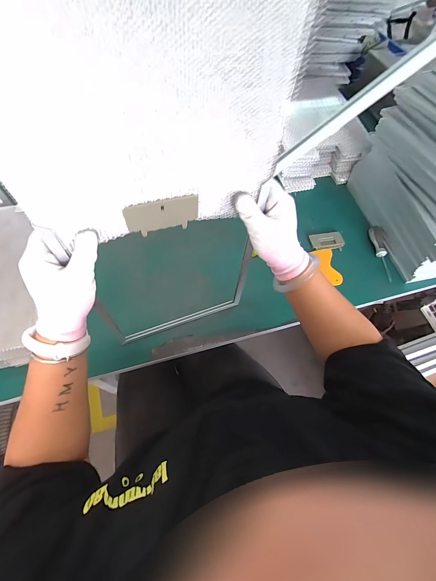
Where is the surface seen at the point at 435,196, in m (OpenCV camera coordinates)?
(0.409, -0.176, 0.513)

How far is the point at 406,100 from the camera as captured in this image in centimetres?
52.8

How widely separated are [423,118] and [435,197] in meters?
0.15

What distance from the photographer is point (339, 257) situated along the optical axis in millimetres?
693

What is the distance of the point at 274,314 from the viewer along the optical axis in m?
0.58

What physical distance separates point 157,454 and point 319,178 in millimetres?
805

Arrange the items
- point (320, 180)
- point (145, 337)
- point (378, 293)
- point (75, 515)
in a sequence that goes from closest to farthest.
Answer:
point (75, 515) → point (145, 337) → point (378, 293) → point (320, 180)

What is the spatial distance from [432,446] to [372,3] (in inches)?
48.47

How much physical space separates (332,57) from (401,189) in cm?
73.3

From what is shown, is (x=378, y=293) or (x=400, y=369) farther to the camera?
(x=378, y=293)

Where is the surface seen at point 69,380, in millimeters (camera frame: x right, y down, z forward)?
(-184, 112, 340)

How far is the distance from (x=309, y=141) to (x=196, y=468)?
353 mm

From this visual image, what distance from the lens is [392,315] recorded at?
1.16 meters

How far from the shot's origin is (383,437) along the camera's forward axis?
0.24 m

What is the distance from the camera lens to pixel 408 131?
53.6cm

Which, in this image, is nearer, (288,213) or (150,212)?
(150,212)

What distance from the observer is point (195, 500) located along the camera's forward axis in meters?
0.25

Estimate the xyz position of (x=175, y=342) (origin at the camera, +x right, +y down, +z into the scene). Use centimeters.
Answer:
(-8.7, 10.8, 56.6)

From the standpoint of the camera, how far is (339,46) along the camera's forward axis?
0.95 metres

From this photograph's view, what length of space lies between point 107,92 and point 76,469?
0.73 metres

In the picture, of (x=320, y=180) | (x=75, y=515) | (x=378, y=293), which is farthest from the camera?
(x=320, y=180)

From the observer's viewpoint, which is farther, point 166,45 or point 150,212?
point 166,45

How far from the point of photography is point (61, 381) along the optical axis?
0.33 meters
